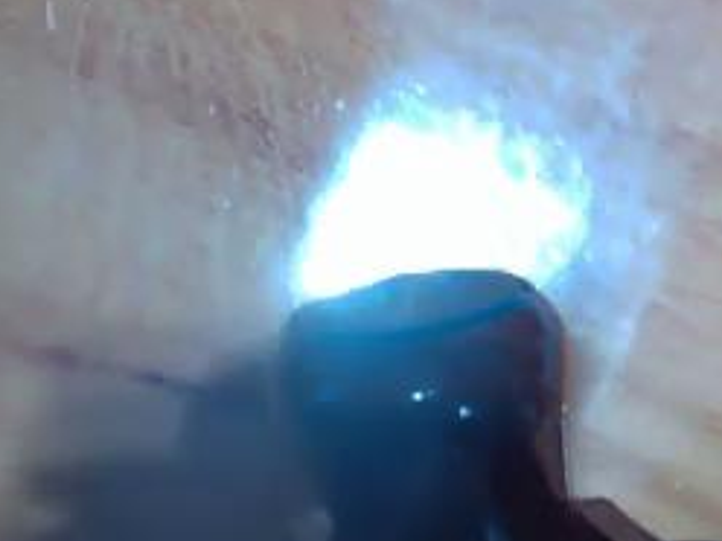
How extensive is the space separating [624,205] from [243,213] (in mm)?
101

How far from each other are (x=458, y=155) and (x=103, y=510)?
13.4 centimetres

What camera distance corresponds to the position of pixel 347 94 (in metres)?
0.35

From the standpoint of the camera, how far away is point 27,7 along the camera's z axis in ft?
1.15

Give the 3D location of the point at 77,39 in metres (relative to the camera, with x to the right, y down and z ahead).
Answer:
(-0.077, -0.063, 0.351)

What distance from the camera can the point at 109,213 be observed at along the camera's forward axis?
0.35m

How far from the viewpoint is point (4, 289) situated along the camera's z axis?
13.67 inches

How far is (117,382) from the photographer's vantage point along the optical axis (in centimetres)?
34.8

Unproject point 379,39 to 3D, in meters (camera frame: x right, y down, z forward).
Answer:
(0.005, -0.063, 0.356)

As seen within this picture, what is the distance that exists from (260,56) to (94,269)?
73 millimetres

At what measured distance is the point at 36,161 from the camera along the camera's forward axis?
13.75 inches

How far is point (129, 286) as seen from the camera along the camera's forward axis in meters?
0.35

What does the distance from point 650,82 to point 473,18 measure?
50 mm

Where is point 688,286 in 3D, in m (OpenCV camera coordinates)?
(0.085, 0.004, 0.357)

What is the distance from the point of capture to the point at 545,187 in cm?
35.6

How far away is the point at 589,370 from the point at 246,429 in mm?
92

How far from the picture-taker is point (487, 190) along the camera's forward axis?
1.166 feet
